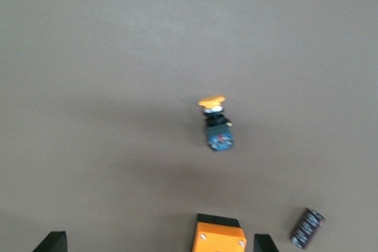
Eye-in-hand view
* **the orange-yellow-capped button at [217, 246] up/down offset (gripper frame):** 15.5 cm down
* **lateral correction for the small dark cylinder at [307, 227]:** Right
* **jaw tips to the small dark cylinder at [307, 227] forward along the tool axis:** 33.0 cm
* **end effector approach offset of the orange-yellow-capped button at [217, 246]:** 29.3 cm
* **L/R offset from the jaws to the orange-yellow-capped button at [217, 246]:** 6.4 cm to the right
